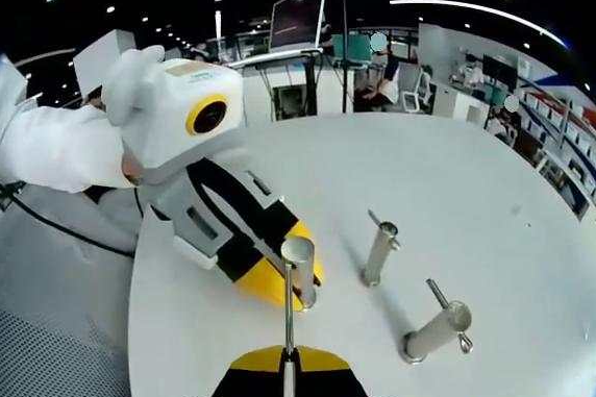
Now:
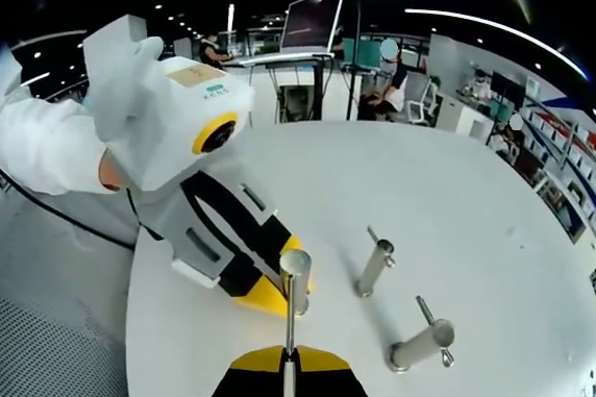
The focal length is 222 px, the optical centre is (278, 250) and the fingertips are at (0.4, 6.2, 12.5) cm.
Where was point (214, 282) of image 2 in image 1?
[212, 262]
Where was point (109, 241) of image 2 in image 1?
[111, 251]
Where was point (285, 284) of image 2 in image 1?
[286, 275]
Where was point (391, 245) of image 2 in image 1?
[394, 227]
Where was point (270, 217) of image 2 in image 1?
[275, 201]
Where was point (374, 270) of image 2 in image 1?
[379, 256]
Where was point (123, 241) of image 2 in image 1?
[124, 250]
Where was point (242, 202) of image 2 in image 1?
[246, 187]
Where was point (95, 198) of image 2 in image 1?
[99, 210]
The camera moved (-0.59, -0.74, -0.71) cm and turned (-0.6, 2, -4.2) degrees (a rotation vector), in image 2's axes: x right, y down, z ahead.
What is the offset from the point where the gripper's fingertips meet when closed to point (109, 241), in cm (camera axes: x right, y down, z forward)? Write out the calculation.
In image 1: (111, 251)
Lens distortion: too large to triangulate
Depth ≈ 21.3 cm
Right of the camera ≈ -20.5 cm
Down from the camera ≈ -1.2 cm
Offset = (right, down, depth) − fingertips = (-20.5, -1.2, 21.3) − (0.4, 6.2, 12.5) = (-20.9, -7.4, 8.8) cm
Would closing now pinch that exact spot? no
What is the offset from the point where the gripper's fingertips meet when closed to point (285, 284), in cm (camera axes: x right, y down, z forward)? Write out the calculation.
In image 1: (286, 275)
Lens distortion: small
Corrected for the turn = (286, 275) rotated by (0.6, -2, 4.2) degrees = (276, 273)
Parallax in y = 273 − 284 = -11 px
Pixels from centre = 273 − 250 = 23 px
Depth = (focal length × move down − pixels from centre × move ahead) / parallax = (222 × (-0.74) − 23 × (-0.71)) / (-11) = (-164.28 − (-16.33)) / (-11) = -147.95 / (-11) = 13.4 cm
Right of the camera = (x − centre x) × depth / focal length = (285 − 278) × 13.4 / 222 = 0.4 cm
Down from the camera = (y − centre y) × depth / focal length = (284 − 250) × 13.4 / 222 = 2.1 cm
Offset = (right, down, depth) − fingertips = (0.4, 2.1, 13.4) − (0.4, 6.2, 12.5) = (0.0, -4.1, 0.9) cm
Would closing now pinch that exact spot? no
